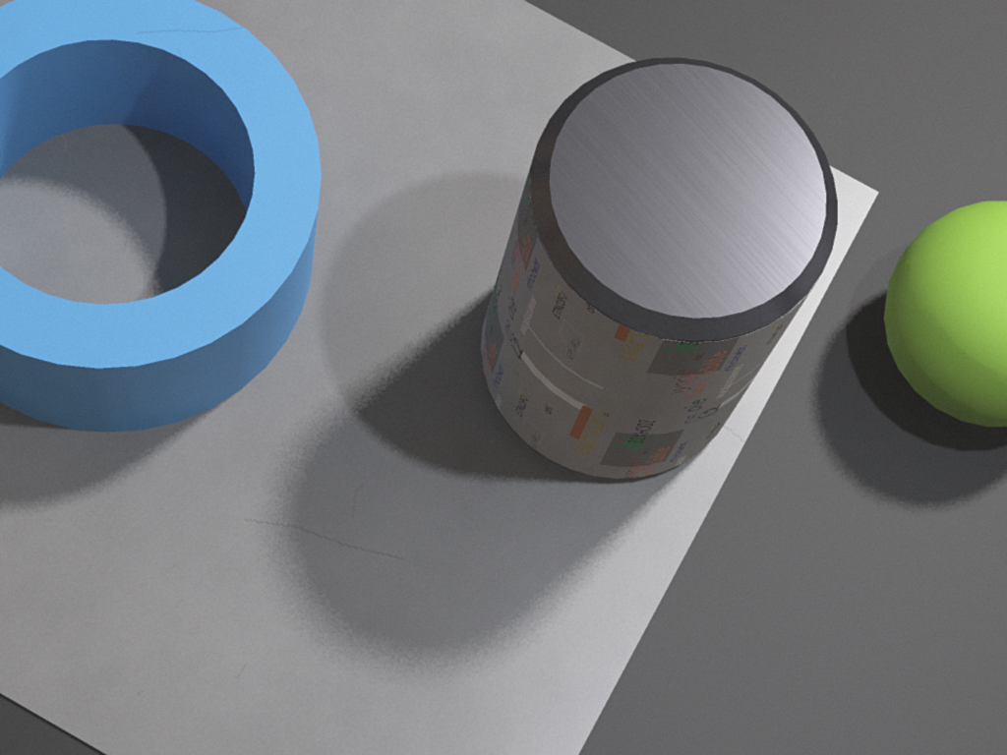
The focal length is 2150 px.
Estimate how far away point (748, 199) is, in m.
0.504
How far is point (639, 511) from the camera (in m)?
0.590
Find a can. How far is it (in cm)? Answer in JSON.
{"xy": [654, 263], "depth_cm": 49.5}
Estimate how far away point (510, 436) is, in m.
0.593
